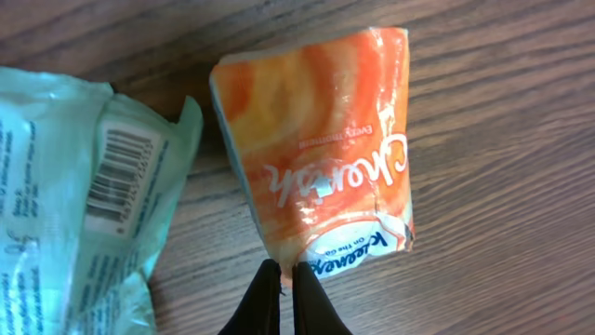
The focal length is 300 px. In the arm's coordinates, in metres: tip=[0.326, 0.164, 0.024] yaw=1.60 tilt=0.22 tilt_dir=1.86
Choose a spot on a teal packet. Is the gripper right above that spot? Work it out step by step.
Teal packet: pixel (96, 157)
Going straight down, the gripper lands at: (279, 226)
Error right in the image: about -0.053 m
Error up in the image: about 0.040 m
Image right, in the arm's axes = (cos(yaw), sin(yaw)) = (cos(1.60), sin(1.60)) = (-0.029, 1.000)
Image up, in the arm's axes = (-sin(yaw), cos(yaw)) = (-1.000, -0.029)
Move = error right * image right + error up * image up = -0.053 * (-0.029, 1.000) + 0.040 * (-1.000, -0.029) = (-0.038, -0.054) m
Target = tip + move = (0.326, 0.164) + (-0.038, -0.054) = (0.288, 0.110) m
Distance to move = sqrt((-0.038)^2 + (-0.054)^2) = 0.066 m
Lined up (within 0.02 m)? 0.066 >= 0.02, so no
